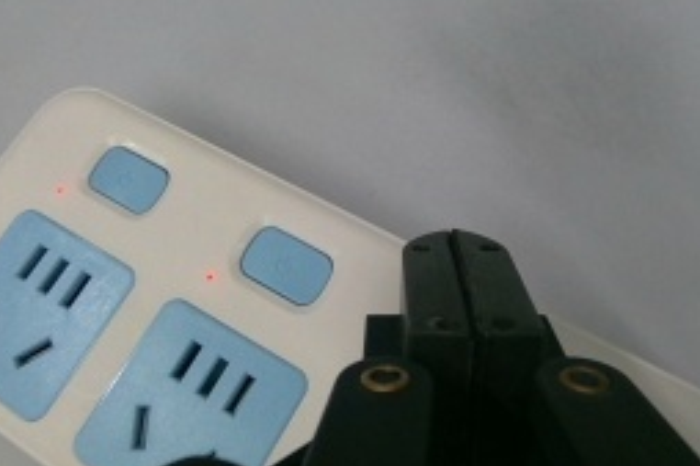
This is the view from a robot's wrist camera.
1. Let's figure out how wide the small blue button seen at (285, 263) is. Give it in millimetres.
approximately 11 mm
